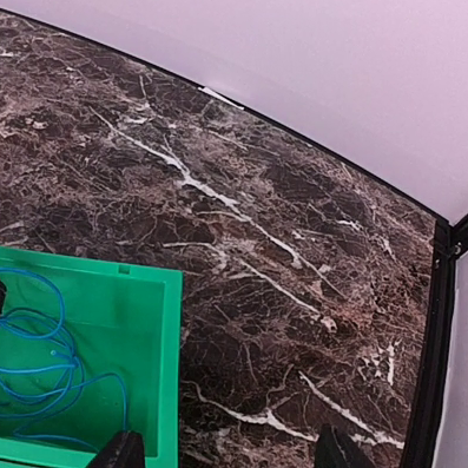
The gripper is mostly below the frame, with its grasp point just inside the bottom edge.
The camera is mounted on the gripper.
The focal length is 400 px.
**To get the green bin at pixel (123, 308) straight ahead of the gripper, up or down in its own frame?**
Move down.

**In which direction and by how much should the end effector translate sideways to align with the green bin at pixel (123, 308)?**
7.0 cm left, roughly.

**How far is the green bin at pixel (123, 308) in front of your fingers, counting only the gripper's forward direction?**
About 15.3 cm, forward only.

